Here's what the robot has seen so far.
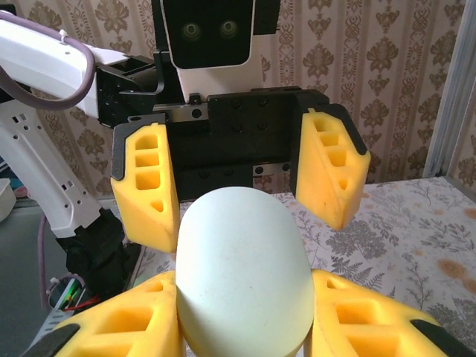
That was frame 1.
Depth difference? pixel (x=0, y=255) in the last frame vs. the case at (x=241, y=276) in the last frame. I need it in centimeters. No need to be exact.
Roughly 54 cm

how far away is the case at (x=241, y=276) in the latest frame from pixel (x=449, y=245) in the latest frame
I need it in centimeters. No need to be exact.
Roughly 59 cm

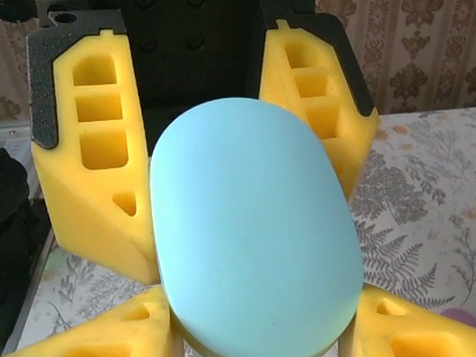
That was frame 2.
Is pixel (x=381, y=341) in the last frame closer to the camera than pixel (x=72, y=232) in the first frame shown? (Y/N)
Y

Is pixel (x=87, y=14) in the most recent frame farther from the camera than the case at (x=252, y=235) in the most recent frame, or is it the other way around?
Pixel (x=87, y=14) in the most recent frame

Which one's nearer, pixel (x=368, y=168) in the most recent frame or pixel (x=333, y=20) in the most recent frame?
Pixel (x=333, y=20) in the most recent frame

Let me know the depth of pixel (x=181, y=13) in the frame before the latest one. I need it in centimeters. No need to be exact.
Roughly 13 cm

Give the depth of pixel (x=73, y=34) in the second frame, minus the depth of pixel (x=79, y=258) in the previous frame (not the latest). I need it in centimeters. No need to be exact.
-32 cm

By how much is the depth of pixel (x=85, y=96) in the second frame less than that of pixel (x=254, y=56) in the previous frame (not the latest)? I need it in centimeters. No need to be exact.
6 cm

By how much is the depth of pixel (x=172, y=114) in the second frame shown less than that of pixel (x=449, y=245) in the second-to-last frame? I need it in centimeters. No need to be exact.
36 cm

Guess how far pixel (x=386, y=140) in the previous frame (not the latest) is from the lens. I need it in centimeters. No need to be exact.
Roughly 75 cm

